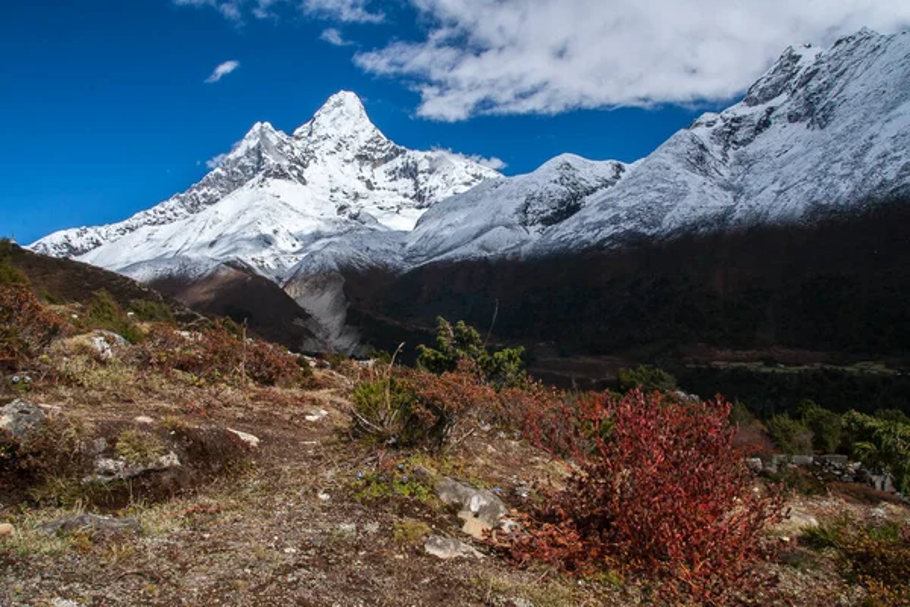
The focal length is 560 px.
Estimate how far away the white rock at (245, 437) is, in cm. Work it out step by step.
Edge pixels: (228, 427), (257, 447)
True size ≈ 42.4 cm
Size in the image = √((257 − 228)² + (447 − 427)²) = 35 px
Depth = focal length × true size ÷ size in the image = 560 × 42.4 ÷ 35 = 678.4 cm
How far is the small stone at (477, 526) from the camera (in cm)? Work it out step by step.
Edge pixels: (459, 517), (489, 531)
True size ≈ 31.3 cm
Size in the image = √((489 − 459)² + (531 − 517)²) = 33 px
Depth = focal length × true size ÷ size in the image = 560 × 31.3 ÷ 33 = 531.2 cm
